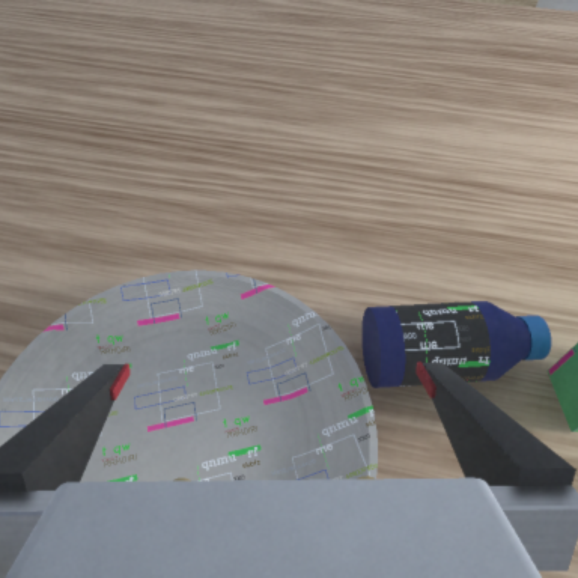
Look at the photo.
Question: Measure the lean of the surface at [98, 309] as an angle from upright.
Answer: 56°

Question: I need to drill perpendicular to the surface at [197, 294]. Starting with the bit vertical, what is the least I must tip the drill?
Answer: 31°

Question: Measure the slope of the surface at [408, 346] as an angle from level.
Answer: 30°

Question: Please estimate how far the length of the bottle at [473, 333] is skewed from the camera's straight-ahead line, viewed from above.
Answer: 84°

